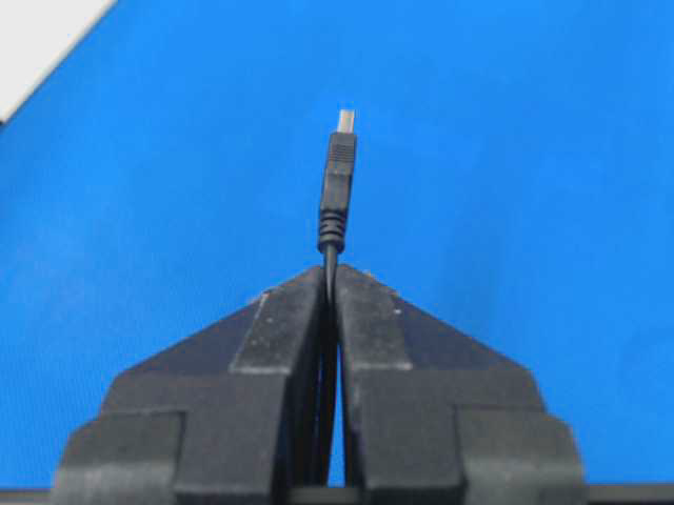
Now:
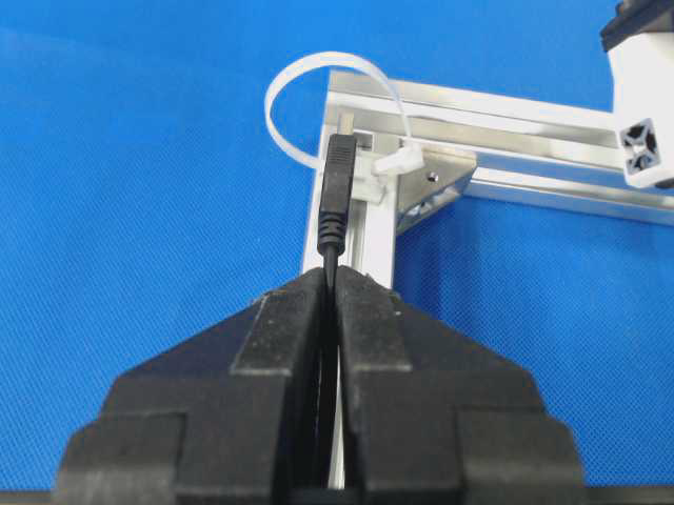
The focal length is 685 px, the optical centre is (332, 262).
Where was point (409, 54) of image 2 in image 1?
out of view
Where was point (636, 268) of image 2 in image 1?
out of view
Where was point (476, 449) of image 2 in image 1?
on the gripper
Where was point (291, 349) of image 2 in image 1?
on the gripper
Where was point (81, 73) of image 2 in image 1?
[517, 94]
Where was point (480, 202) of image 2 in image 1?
out of view
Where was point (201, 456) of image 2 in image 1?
on the gripper
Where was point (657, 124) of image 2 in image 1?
out of view
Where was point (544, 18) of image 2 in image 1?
out of view
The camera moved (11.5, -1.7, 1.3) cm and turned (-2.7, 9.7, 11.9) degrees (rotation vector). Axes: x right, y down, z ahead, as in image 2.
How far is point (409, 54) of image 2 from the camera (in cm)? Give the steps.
Same point in image 1: out of view, so can't triangulate
Estimated depth ≈ 30.3 cm
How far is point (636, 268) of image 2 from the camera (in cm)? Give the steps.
Same point in image 1: out of view, so can't triangulate
Estimated depth ≈ 25.4 cm
